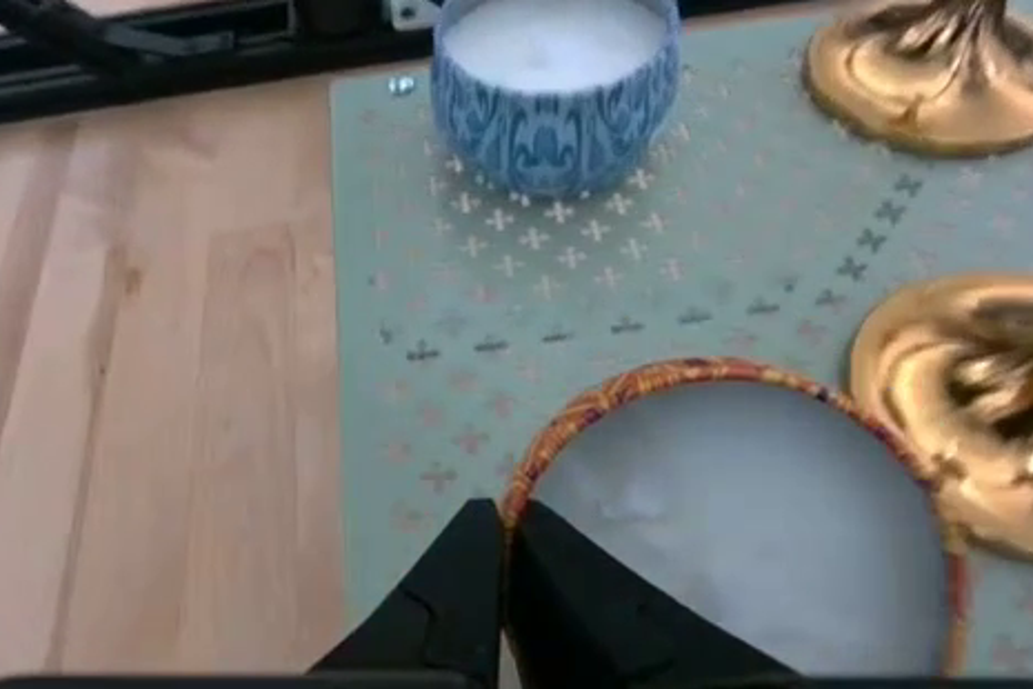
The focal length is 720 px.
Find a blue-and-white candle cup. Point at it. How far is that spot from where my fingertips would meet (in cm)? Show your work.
Where the fingertips would meet: at (496, 528), depth ≈ 10.9 cm
Blue-and-white candle cup: at (554, 70), depth ≈ 16.5 cm
Ahead = object depth - fingertip depth = 16.5 - 10.9 = 5.6 cm
Right of the fingertips ≈ 1.9 cm
Down from the fingertips ≈ -9.6 cm
Straight-line distance = √(ahead² + right² + down²) = √(5.6² + 1.9² + (-9.6)²) = 11.3 cm
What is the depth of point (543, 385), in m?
0.162
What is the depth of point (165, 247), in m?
0.393
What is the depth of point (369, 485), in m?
0.153
